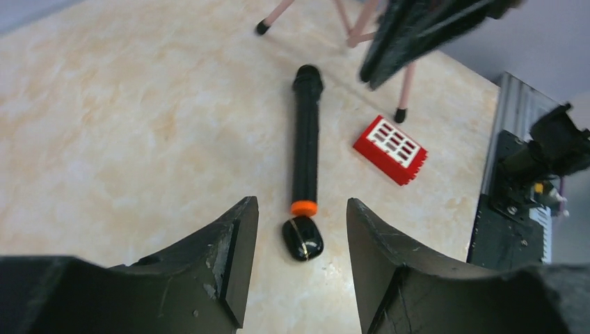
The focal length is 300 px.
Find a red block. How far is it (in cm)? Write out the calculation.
Location: (394, 152)
Opposite edges: (365, 129), (418, 172)
Apparent span = √((418 − 365)² + (172 − 129)²) = 68 px
Physical span ≈ 9.9 cm
Distance = focal length × physical span ÷ apparent span = 300 × 9.9 ÷ 68 = 43.7 cm
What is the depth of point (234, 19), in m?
0.547
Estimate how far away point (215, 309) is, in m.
0.080
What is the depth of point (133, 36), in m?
0.462
